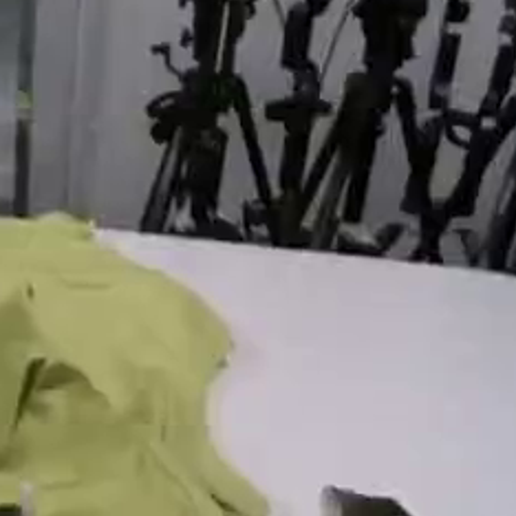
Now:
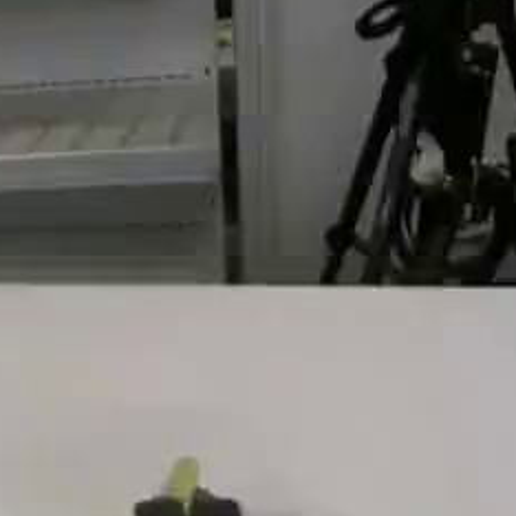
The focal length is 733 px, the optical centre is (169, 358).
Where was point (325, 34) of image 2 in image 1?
[128, 113]
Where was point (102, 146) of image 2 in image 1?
out of view
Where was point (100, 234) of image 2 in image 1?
out of view
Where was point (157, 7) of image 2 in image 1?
out of view
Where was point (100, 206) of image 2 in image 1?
out of view
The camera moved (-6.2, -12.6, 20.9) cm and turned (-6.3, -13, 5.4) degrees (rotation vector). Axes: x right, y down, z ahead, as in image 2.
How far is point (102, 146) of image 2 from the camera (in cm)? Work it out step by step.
Match in image 1: out of view, so can't triangulate
Estimated depth: about 82.4 cm
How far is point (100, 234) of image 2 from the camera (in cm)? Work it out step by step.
Match in image 1: out of view, so can't triangulate
Estimated depth: about 122.9 cm
